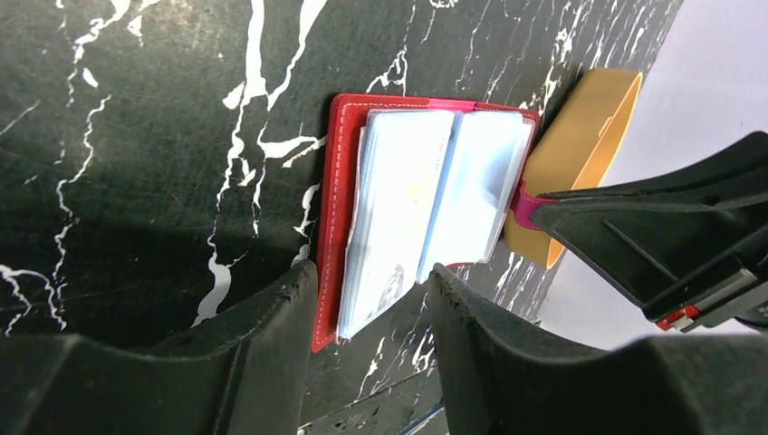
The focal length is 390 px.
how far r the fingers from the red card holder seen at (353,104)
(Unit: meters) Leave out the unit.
0.060
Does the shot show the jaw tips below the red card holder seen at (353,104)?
yes
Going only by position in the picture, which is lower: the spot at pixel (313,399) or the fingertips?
the spot at pixel (313,399)
